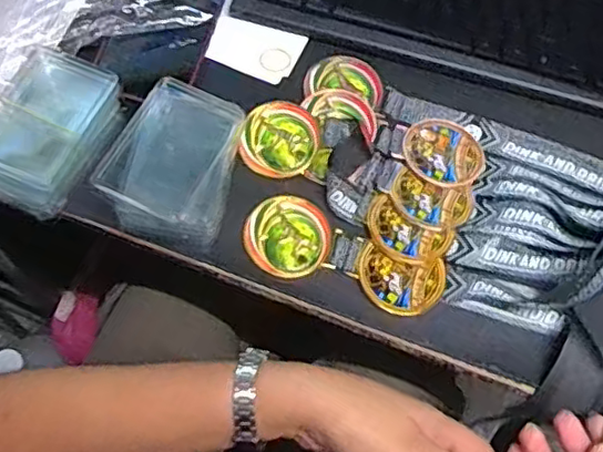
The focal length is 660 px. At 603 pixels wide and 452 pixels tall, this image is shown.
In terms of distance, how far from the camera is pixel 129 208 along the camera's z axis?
0.45 m

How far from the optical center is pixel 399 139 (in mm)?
523

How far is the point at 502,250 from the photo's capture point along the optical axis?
18.88 inches

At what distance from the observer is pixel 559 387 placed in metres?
0.45

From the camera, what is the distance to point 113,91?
0.47m

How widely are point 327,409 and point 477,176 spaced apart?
0.24 meters

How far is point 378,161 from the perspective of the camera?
1.672 feet

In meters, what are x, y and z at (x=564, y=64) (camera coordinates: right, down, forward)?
(0.214, -0.131, 0.549)

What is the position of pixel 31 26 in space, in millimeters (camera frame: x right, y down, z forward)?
(-218, -162, 521)

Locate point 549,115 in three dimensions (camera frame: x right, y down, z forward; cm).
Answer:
(19.9, -8.9, 54.2)

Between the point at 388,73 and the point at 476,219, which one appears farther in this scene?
the point at 388,73

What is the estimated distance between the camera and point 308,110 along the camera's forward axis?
0.53 m

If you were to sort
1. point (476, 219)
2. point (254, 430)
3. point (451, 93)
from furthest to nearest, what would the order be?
1. point (451, 93)
2. point (476, 219)
3. point (254, 430)

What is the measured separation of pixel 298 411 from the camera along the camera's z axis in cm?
36.6

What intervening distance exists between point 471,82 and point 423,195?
0.12m

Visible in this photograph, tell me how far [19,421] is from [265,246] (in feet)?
0.65

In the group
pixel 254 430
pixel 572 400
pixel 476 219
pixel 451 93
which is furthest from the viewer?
pixel 451 93

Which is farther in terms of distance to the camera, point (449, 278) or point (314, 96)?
point (314, 96)

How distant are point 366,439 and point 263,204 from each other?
0.20 m

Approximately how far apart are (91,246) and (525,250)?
678 mm

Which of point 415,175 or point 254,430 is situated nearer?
point 254,430

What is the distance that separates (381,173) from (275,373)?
19.5 cm

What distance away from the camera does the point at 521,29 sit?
0.56 m
